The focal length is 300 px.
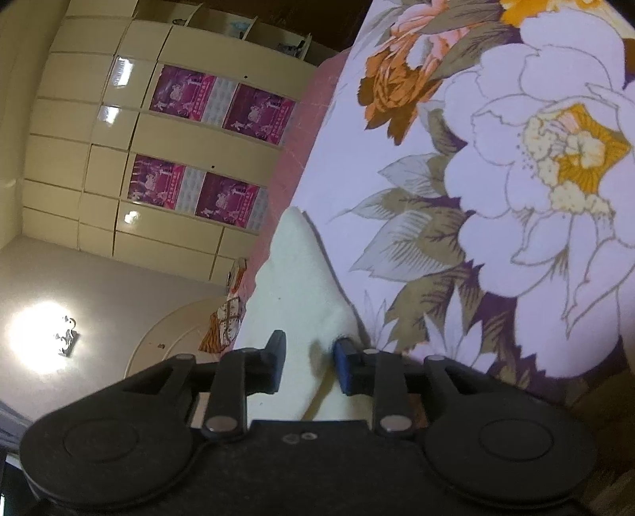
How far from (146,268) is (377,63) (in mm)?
2727

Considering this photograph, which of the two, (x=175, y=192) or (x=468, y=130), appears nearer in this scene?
(x=468, y=130)

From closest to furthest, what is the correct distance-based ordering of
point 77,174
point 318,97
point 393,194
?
point 393,194, point 318,97, point 77,174

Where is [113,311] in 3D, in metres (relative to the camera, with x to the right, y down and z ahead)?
(-1.484, 0.288, 1.817)

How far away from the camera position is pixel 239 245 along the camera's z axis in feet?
8.457

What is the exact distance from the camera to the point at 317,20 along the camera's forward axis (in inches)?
84.22

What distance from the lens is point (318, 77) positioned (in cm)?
143.9

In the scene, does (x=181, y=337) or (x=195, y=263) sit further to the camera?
(x=195, y=263)

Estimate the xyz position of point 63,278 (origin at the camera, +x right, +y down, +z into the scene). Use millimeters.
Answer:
(-2050, 41, 1771)

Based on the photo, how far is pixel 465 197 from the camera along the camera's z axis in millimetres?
109

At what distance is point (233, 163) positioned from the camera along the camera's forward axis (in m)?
2.231

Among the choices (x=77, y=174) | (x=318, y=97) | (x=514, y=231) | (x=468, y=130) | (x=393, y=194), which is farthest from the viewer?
(x=77, y=174)

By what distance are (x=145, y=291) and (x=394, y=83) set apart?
2.479m

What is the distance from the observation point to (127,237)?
223.2 centimetres

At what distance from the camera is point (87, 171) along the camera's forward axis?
183.5cm

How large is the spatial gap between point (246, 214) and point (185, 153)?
0.754 meters

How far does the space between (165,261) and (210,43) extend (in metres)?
1.926

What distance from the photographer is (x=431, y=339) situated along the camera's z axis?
0.114m

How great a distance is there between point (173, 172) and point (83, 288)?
120.3 centimetres

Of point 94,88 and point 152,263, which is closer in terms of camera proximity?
point 94,88

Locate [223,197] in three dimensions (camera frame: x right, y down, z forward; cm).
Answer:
(-75.7, -62.9, 234.1)

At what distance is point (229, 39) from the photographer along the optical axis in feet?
5.592

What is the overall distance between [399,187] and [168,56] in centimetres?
249.7
